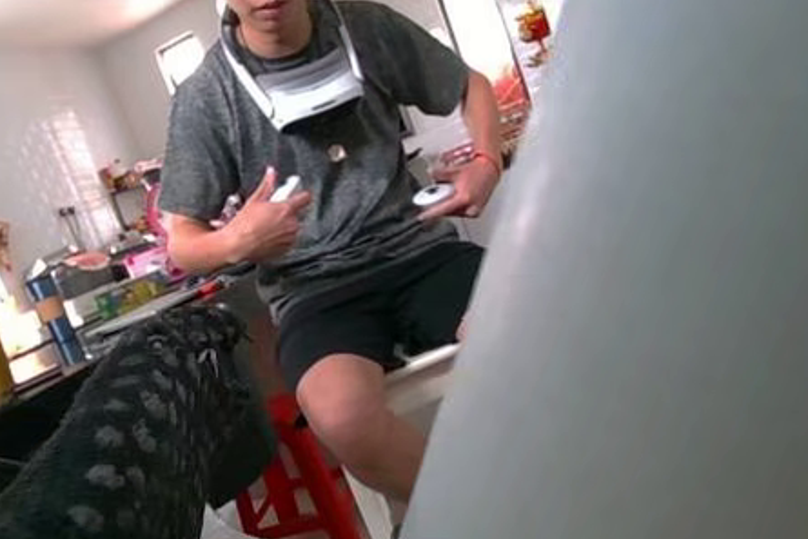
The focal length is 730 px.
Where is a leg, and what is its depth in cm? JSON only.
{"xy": [369, 440], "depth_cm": 91.1}
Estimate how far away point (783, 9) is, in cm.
6.0
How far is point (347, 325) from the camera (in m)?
1.003
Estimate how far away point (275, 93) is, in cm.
102.2
